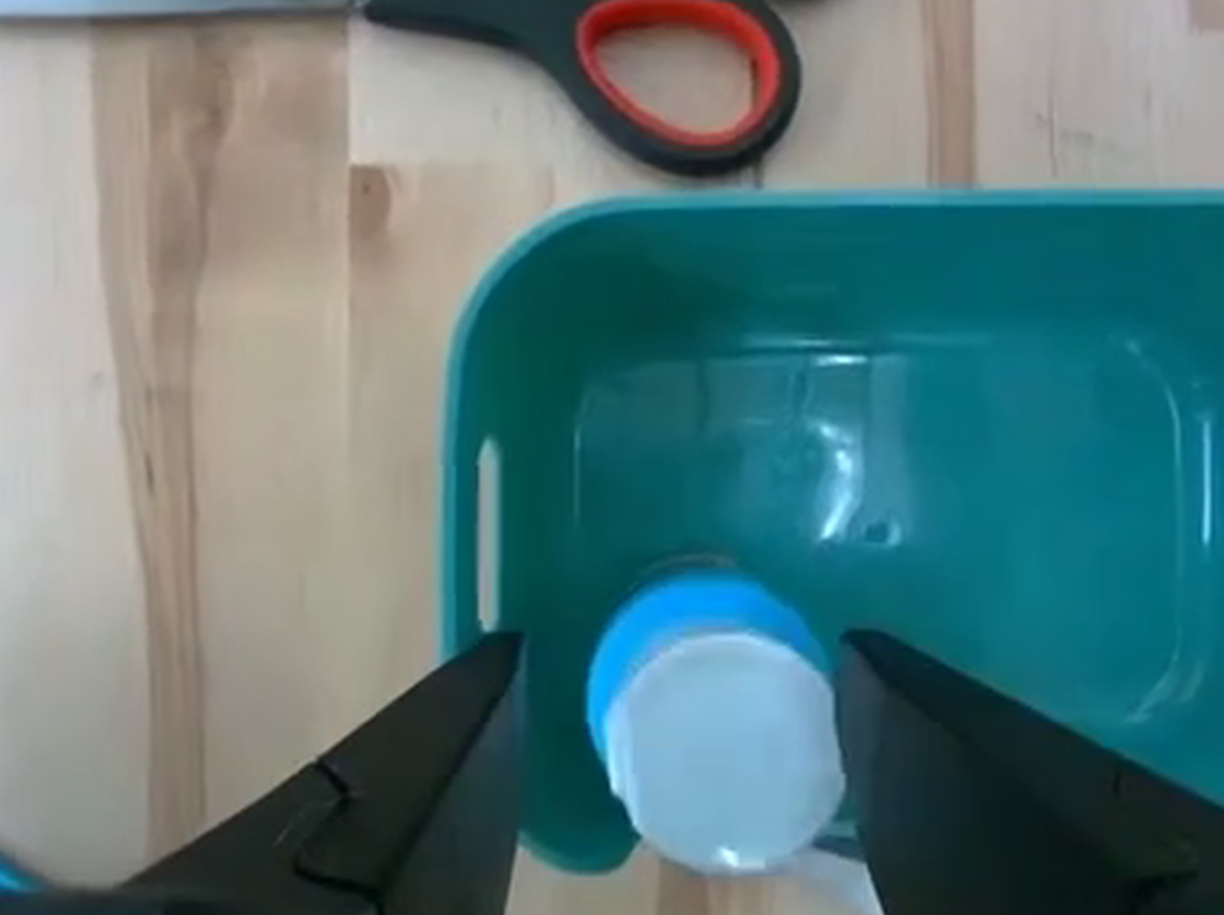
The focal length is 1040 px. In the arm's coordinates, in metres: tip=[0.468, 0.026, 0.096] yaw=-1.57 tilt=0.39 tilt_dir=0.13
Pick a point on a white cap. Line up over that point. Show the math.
White cap: pixel (714, 752)
Going straight down, the gripper lands at: (685, 663)
Offset right in the picture ≈ 0.003 m
Offset up in the picture ≈ -0.010 m
Picture right, in the arm's axes = (cos(yaw), sin(yaw)) = (cos(-1.57), sin(-1.57)) = (0.001, -1.000)
Picture up, in the arm's axes = (-sin(yaw), cos(yaw)) = (1.000, 0.001)
Move = offset right × picture right + offset up × picture up = 0.003 × (0.001, -1.000) + (-0.010) × (1.000, 0.001) = (-0.010, -0.003) m
Goal = tip + move = (0.468, 0.026) + (-0.010, -0.003) = (0.458, 0.023) m
Length of the move = √((-0.010)² + (-0.003)²) = 0.010 m
Lined up already (within 0.02 m)? 0.010 < 0.02, so yes
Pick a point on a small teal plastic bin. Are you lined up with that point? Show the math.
Small teal plastic bin: pixel (965, 213)
Going straight down, the gripper lands at: (685, 663)
Offset right in the picture ≈ 0.044 m
Offset up in the picture ≈ 0.062 m
Picture right, in the arm's axes = (cos(yaw), sin(yaw)) = (cos(-1.57), sin(-1.57)) = (0.001, -1.000)
Picture up, in the arm's axes = (-sin(yaw), cos(yaw)) = (1.000, 0.001)
Move = offset right × picture right + offset up × picture up = 0.044 × (0.001, -1.000) + 0.062 × (1.000, 0.001) = (0.062, -0.044) m
Goal = tip + move = (0.468, 0.026) + (0.062, -0.044) = (0.530, -0.018) m
Length of the move = √(0.062² + (-0.044)²) = 0.076 m
Lined up (within 0.02 m)? 0.076 ≥ 0.02, so no
